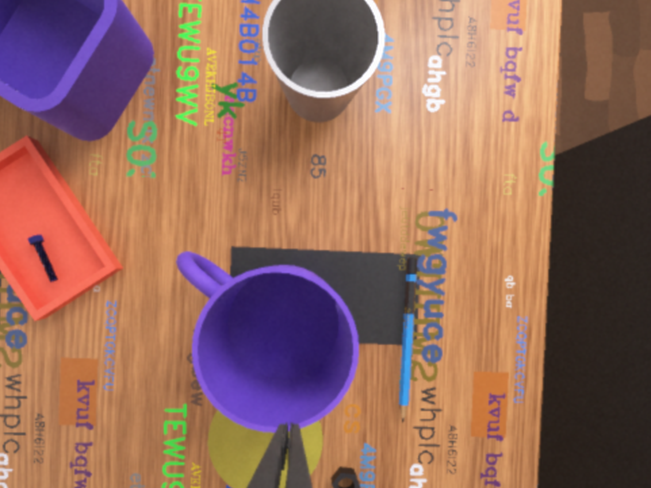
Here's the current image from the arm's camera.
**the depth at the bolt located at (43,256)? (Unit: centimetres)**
30.2

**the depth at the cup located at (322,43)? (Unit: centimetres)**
30.8

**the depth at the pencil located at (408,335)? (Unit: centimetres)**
31.7

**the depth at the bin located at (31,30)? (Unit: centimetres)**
31.5

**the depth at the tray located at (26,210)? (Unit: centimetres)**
30.9

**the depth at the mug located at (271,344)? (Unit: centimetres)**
31.4

